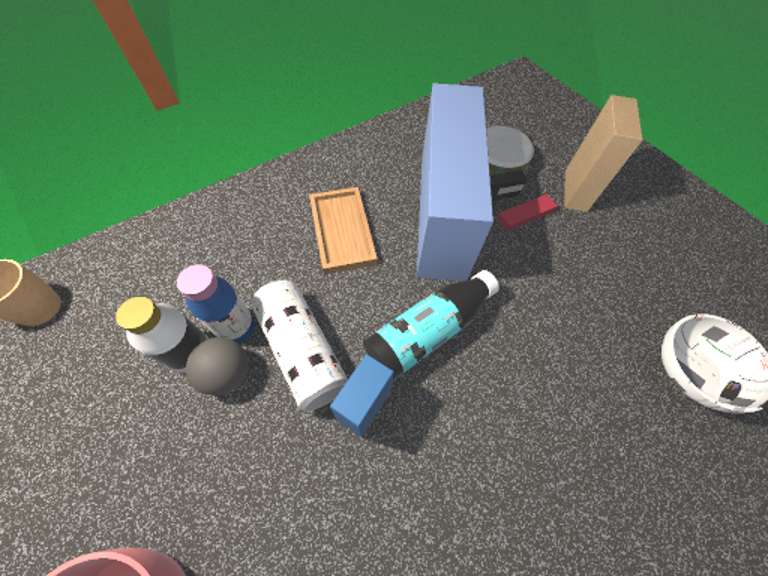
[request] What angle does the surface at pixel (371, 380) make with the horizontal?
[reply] Roughly 0°.
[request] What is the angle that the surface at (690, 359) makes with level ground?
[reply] Roughly 0°.
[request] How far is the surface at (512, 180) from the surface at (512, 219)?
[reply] Roughly 0.05 meters.
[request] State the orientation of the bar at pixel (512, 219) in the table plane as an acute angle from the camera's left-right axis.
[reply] Roughly 26°.
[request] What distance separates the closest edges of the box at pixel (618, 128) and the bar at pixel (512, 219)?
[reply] Roughly 0.02 meters.
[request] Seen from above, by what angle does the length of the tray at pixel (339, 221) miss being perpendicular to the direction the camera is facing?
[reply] Roughly 77°.
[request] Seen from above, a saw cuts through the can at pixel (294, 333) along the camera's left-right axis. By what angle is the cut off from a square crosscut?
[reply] Roughly 33°.
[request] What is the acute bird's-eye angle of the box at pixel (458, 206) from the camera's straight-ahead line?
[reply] Roughly 2°.
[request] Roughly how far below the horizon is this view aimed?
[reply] Roughly 61°.
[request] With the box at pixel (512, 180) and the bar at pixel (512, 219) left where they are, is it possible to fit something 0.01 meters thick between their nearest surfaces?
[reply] Yes.
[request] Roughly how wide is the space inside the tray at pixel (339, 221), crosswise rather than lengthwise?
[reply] Roughly 0.06 meters.
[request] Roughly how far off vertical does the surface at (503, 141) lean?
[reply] Roughly 90°.
